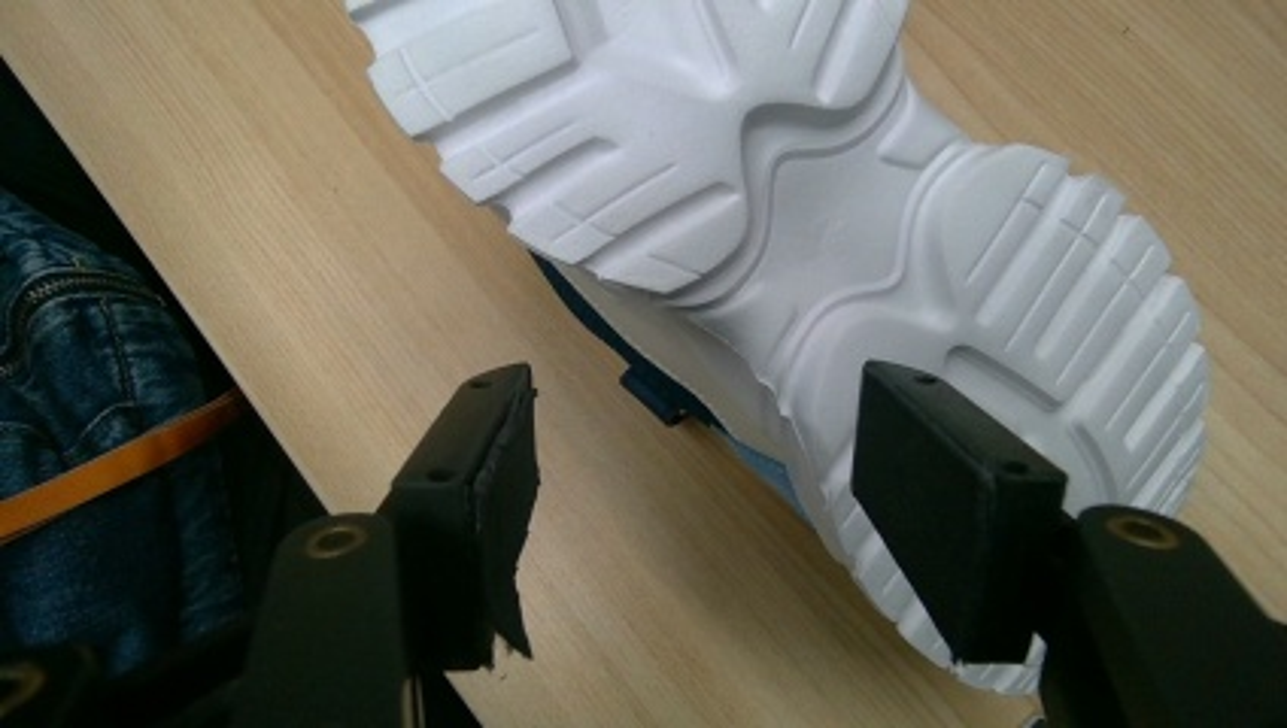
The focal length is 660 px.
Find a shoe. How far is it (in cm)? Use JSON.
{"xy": [708, 147], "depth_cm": 11.0}
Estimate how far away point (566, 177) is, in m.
0.105
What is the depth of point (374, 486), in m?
0.207
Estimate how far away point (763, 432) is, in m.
0.138
